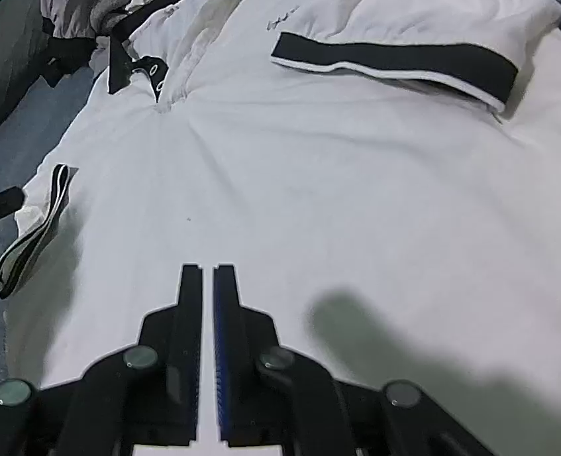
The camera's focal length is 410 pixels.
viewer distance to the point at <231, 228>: 21 cm
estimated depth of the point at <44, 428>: 6 cm
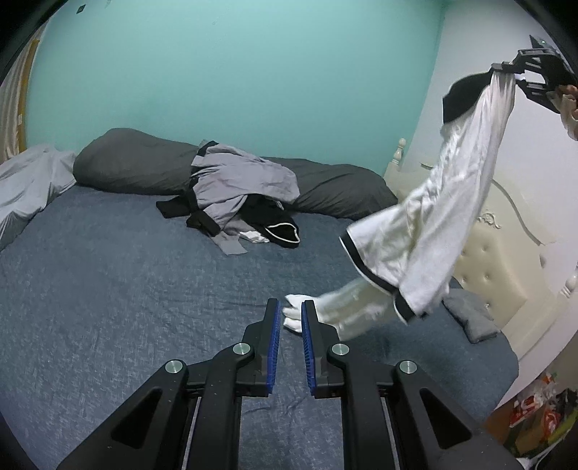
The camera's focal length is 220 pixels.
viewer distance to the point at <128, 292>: 44 cm
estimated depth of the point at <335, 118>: 123 cm
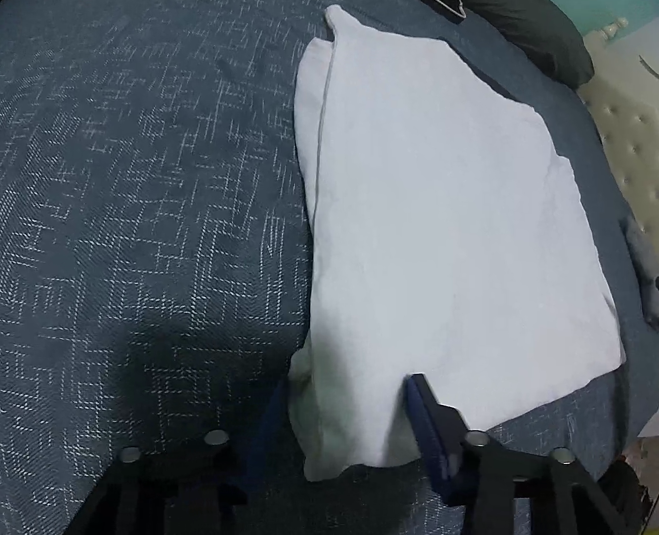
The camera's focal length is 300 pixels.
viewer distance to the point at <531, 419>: 17 cm
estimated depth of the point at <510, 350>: 17 cm
